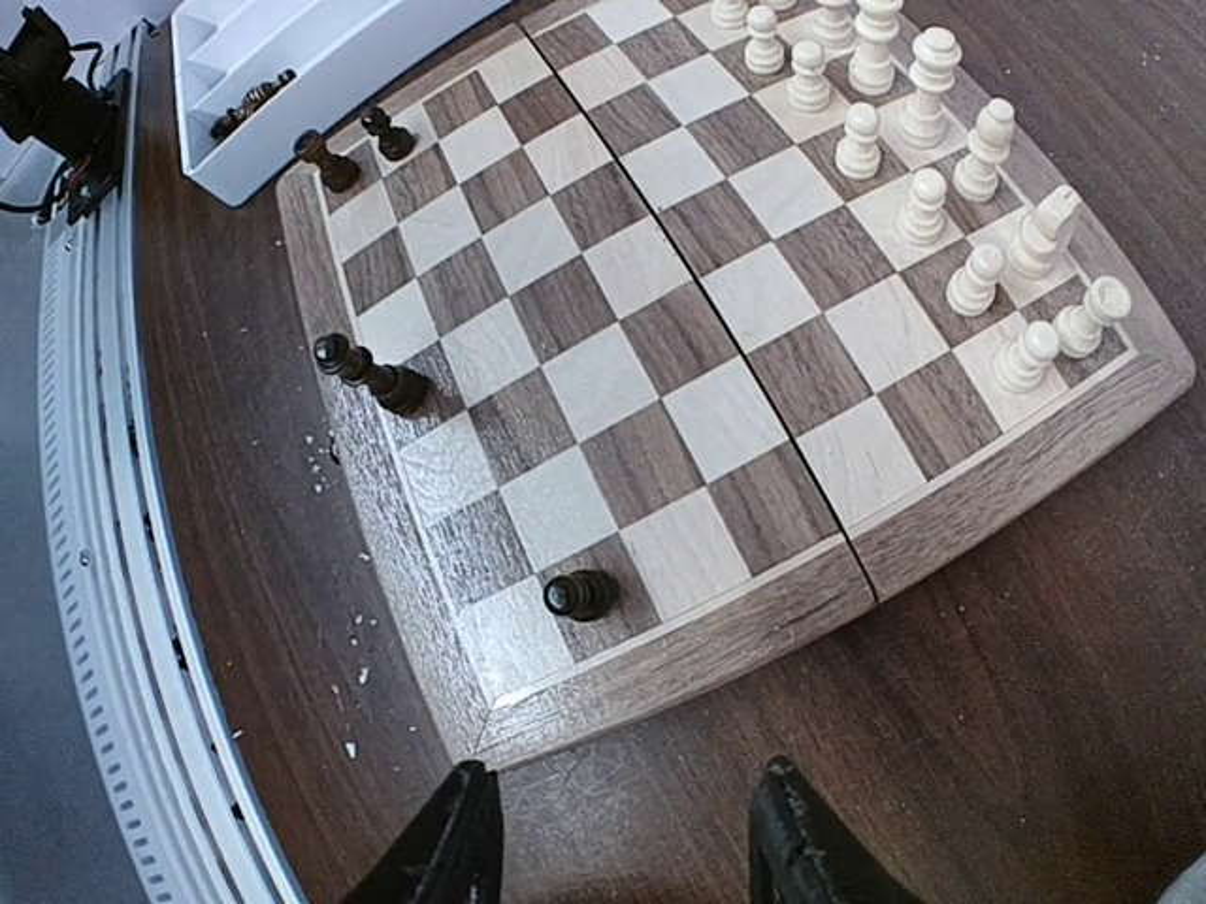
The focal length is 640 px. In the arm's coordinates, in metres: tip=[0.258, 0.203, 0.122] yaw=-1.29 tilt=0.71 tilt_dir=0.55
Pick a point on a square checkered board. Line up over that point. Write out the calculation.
Square checkered board: pixel (600, 432)
Going straight down, the gripper lands at: (699, 702)
Offset right in the picture ≈ -0.025 m
Offset up in the picture ≈ 0.086 m
Picture right, in the arm's axes = (cos(yaw), sin(yaw)) = (cos(-1.29), sin(-1.29)) = (0.277, -0.961)
Picture up, in the arm's axes = (-sin(yaw), cos(yaw)) = (0.961, 0.277)
Move = offset right * picture right + offset up * picture up = -0.025 * (0.277, -0.961) + 0.086 * (0.961, 0.277) = (0.076, 0.048) m
New position = tip + move = (0.258, 0.203) + (0.076, 0.048) = (0.334, 0.251) m
Distance to move = sqrt(0.076^2 + 0.048^2) = 0.090 m
Lined up to begin with (within 0.02 m)? 0.090 >= 0.02, so no
